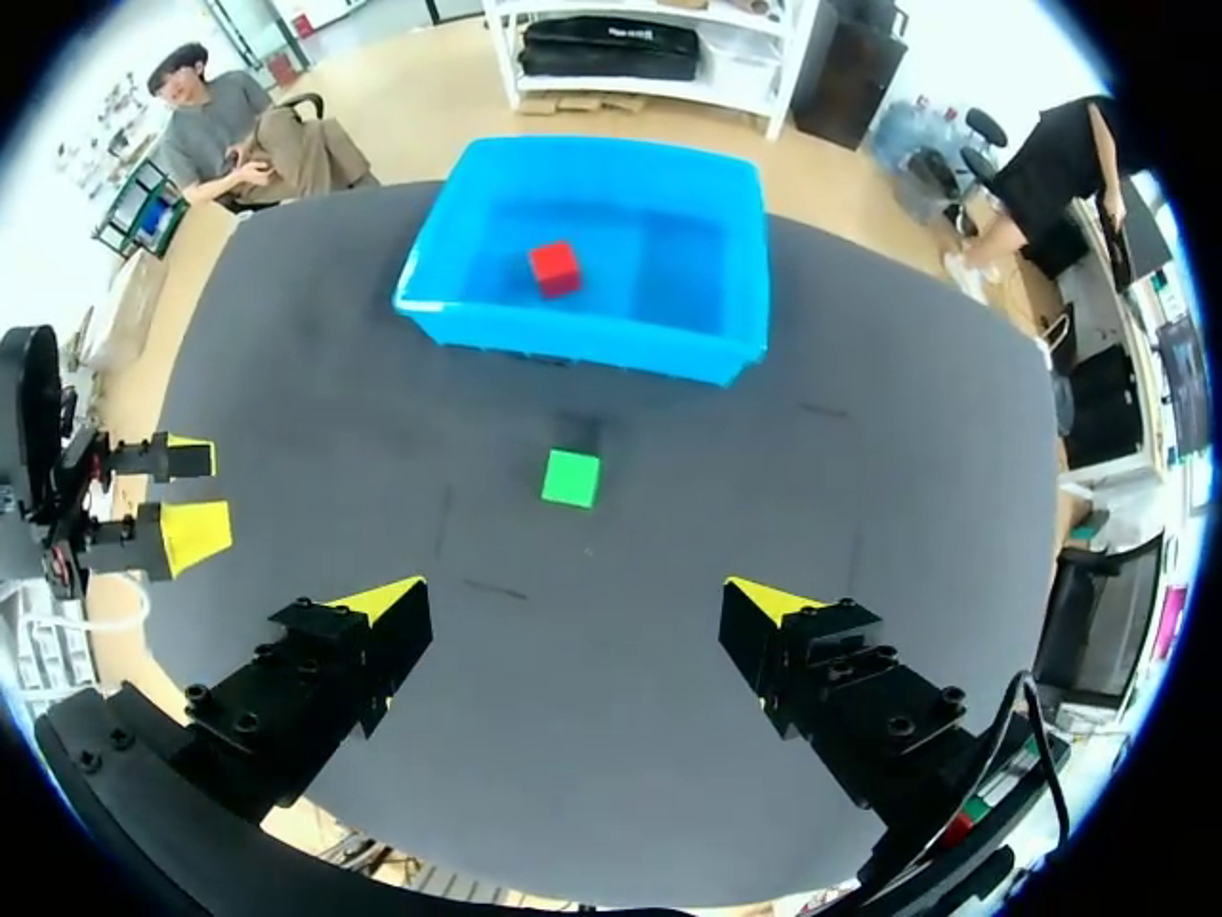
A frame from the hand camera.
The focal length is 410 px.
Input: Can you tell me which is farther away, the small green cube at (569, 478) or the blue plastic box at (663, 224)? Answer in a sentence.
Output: Between the small green cube at (569, 478) and the blue plastic box at (663, 224), the greater distance from the camera belongs to the blue plastic box.
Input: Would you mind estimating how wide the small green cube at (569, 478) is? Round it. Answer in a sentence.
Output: The estimated width of the small green cube at (569, 478) is 3 centimetres.
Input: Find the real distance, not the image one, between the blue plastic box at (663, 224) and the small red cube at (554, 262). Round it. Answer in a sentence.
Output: The straight-line distance between the blue plastic box at (663, 224) and the small red cube at (554, 262) is 11 centimetres.
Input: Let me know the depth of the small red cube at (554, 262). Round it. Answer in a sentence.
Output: The small red cube at (554, 262) is at a depth of 26 centimetres.
